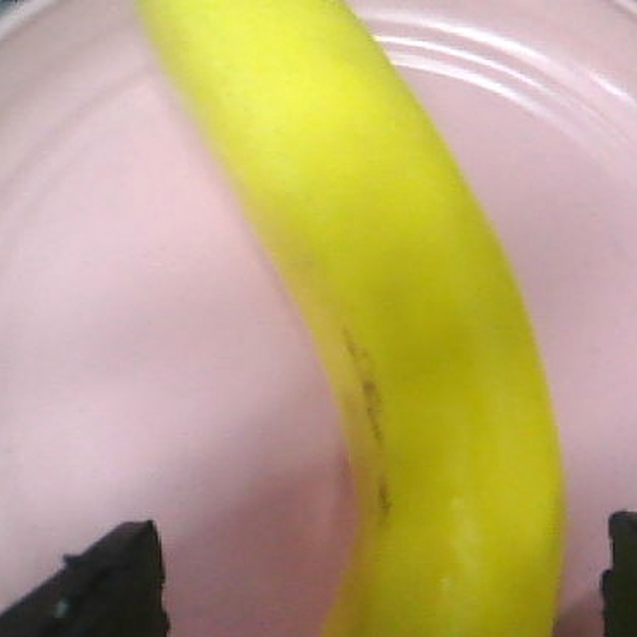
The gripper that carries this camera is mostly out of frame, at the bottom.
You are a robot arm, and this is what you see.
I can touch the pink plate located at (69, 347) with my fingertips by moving 3 inches left, 1 inch up and 3 inches forward.
